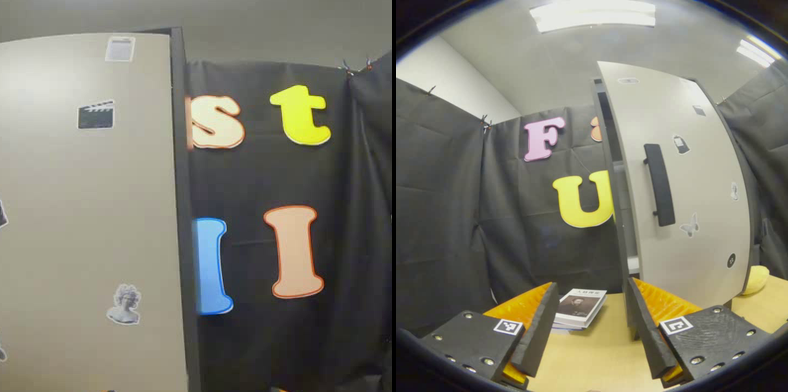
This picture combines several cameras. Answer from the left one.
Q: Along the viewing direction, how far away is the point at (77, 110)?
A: 38.1cm
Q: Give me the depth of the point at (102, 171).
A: 36.2cm
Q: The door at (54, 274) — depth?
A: 33.1cm
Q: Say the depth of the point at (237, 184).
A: 93.0cm
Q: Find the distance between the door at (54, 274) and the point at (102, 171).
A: 14.8cm
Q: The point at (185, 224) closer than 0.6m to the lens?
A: yep
